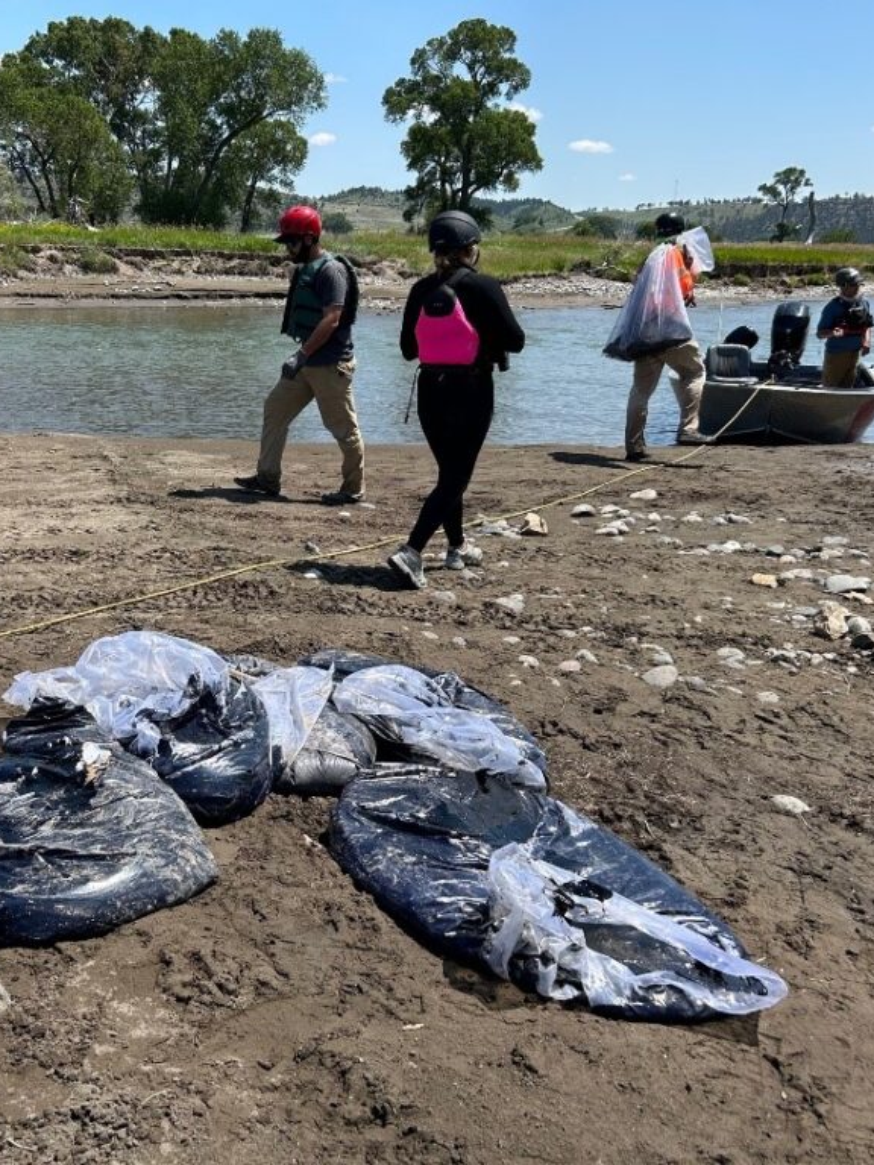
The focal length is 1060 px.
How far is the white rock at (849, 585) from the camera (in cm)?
575.4
